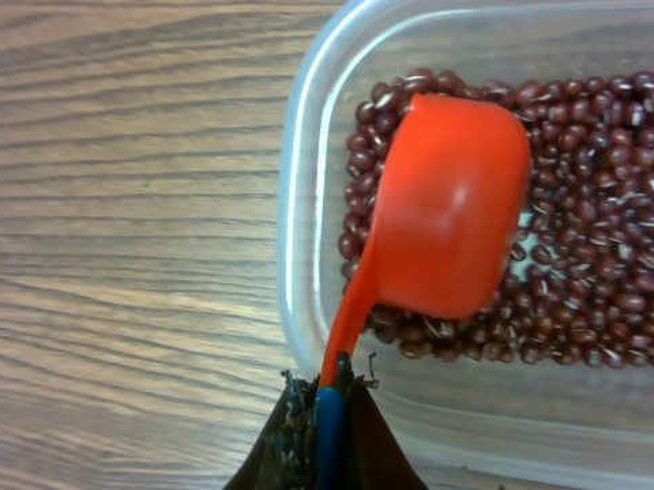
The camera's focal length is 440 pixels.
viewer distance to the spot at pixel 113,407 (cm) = 19.5
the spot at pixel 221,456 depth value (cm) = 18.6
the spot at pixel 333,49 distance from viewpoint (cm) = 17.3
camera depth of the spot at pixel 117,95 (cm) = 19.2
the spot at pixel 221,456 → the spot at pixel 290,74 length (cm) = 16.1
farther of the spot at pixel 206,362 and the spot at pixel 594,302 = spot at pixel 206,362
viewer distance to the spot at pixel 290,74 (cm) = 17.8
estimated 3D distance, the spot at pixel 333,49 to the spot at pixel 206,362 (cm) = 13.8
